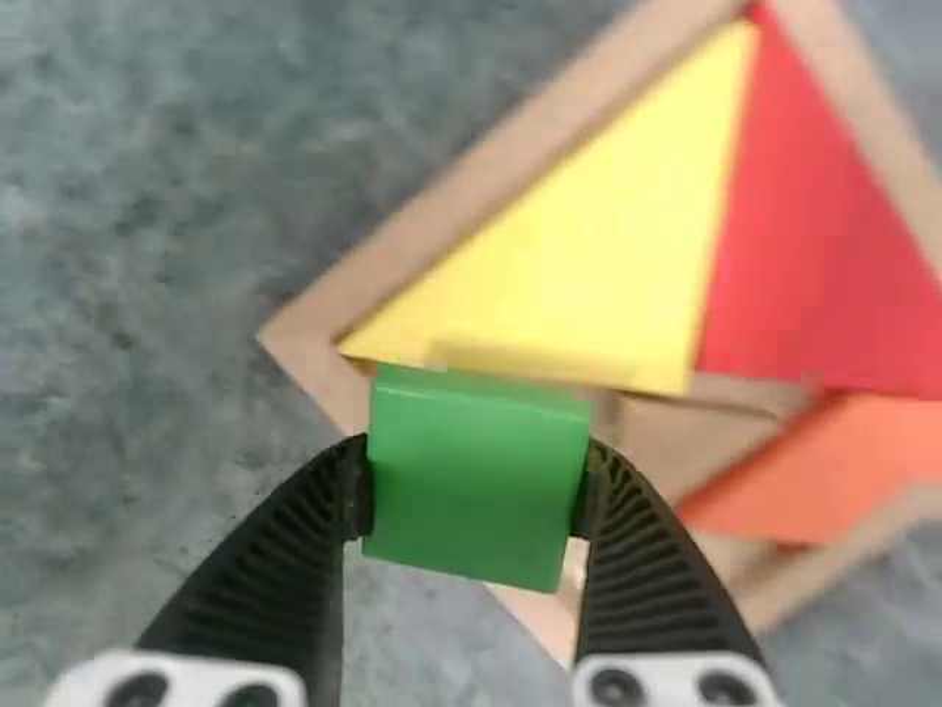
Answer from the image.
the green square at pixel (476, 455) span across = 3.6 cm
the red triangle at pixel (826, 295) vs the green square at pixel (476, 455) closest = the green square
